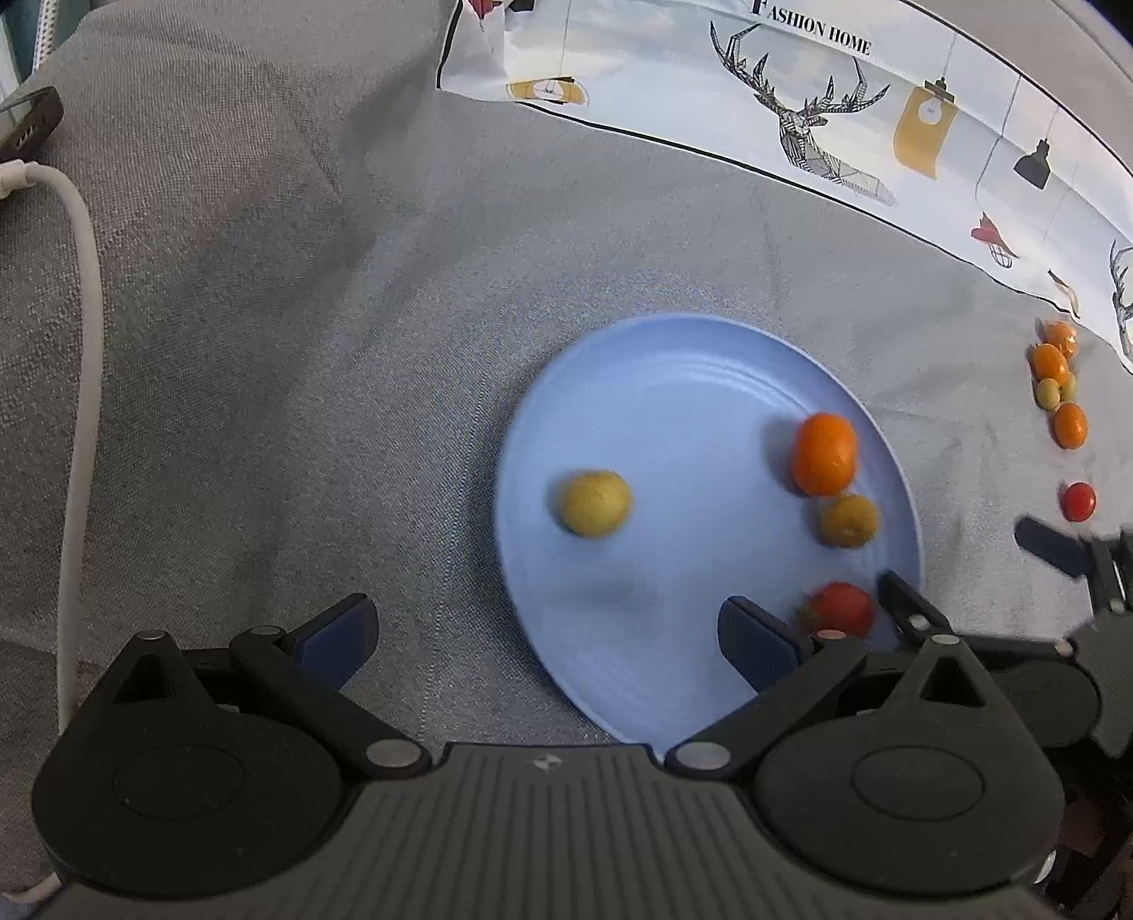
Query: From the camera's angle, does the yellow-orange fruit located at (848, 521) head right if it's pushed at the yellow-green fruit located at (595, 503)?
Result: no
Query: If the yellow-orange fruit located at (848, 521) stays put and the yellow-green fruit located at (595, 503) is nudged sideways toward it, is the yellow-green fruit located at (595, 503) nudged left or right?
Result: right
